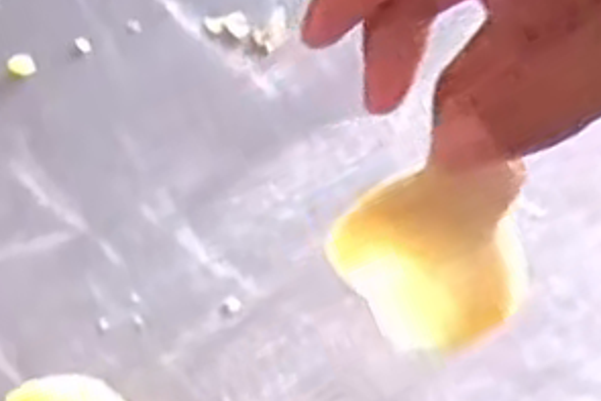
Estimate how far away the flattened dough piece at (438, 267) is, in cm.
31.3
